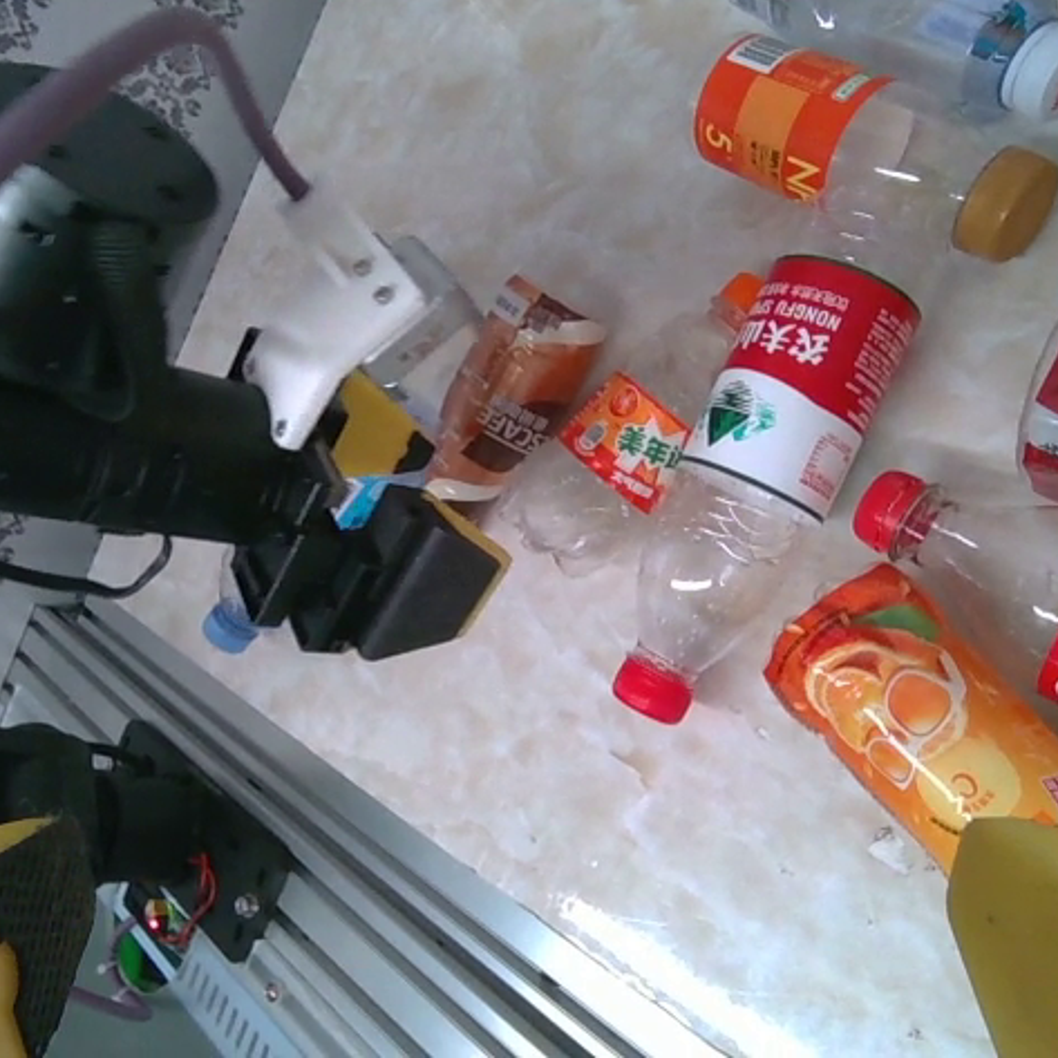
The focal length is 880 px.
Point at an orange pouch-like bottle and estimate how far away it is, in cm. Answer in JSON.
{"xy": [918, 723], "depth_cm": 27.5}
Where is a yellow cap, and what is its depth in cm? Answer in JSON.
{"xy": [1009, 204], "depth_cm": 32.1}
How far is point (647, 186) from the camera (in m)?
0.479
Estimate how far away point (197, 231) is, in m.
0.210
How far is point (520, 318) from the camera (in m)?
0.423
